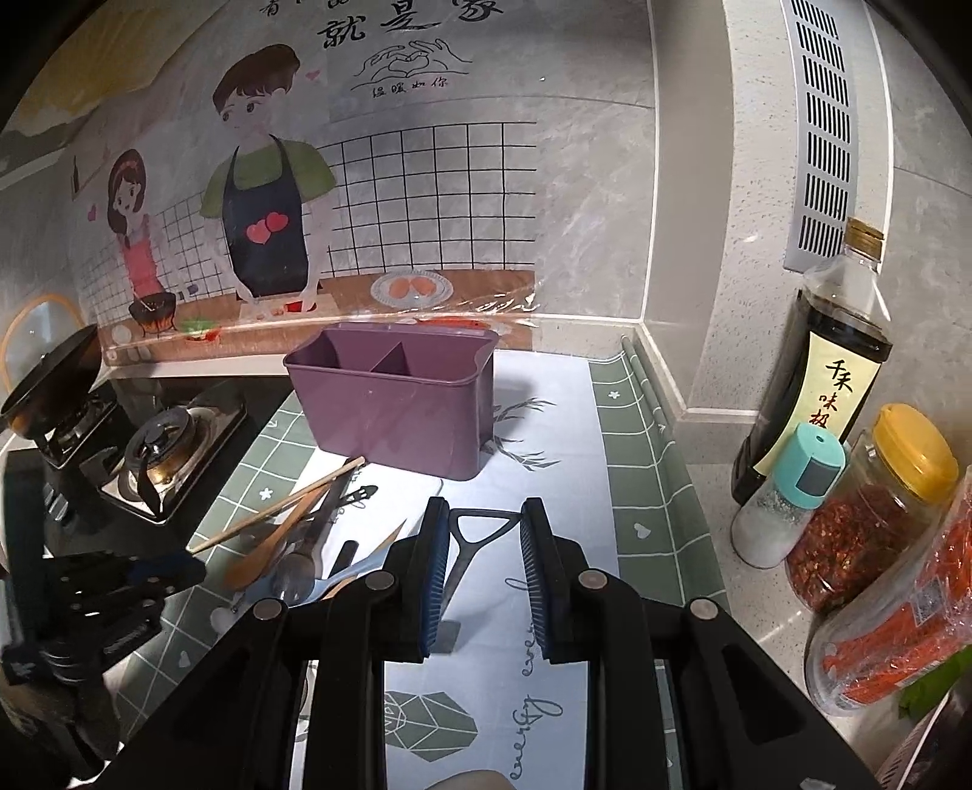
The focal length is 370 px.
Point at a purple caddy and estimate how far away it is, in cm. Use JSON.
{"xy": [395, 408], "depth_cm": 29.5}
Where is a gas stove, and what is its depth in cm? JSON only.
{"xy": [164, 450], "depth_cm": 31.8}
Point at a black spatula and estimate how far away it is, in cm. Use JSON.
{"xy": [468, 547], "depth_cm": 27.7}
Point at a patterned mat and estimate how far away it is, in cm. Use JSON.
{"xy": [648, 572], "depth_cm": 24.6}
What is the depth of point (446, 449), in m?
0.309
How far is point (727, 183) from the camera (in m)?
0.197
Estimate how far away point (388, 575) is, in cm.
7.7
